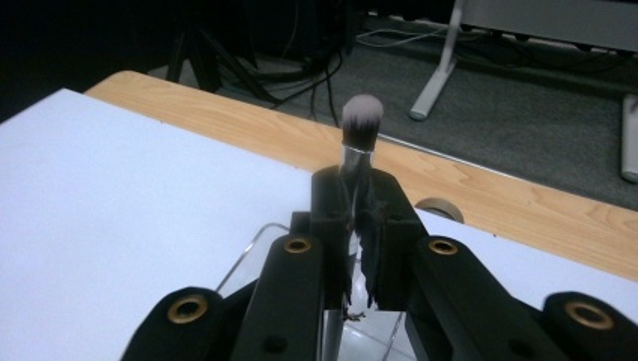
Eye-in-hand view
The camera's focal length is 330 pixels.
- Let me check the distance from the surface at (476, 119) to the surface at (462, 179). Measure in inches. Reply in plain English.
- The surface at (462, 179) lies at a distance from the surface at (476, 119) of about 45.8 in.
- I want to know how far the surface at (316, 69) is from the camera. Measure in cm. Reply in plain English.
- Along the camera's viewing axis, the surface at (316, 69) is 167.8 cm out.
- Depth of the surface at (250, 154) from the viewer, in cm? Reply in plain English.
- Measured from the camera, the surface at (250, 154) is 37.1 cm away.
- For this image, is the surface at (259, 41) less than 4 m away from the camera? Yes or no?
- yes
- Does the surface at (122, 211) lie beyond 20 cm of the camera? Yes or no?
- yes
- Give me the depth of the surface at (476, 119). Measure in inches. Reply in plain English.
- From the viewpoint of this photo, the surface at (476, 119) is 54.1 in away.
